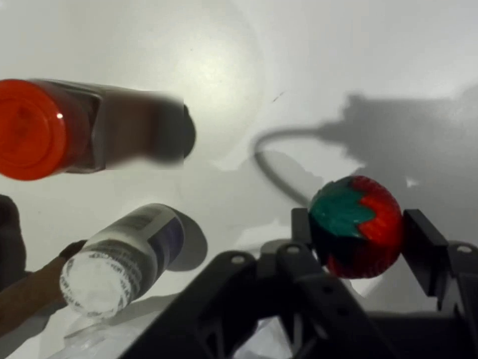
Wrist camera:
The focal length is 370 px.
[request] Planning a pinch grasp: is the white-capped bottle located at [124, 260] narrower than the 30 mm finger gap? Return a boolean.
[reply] false
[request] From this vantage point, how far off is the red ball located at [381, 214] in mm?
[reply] 152 mm
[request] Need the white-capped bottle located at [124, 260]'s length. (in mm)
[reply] 87 mm
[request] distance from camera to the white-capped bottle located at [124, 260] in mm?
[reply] 199 mm
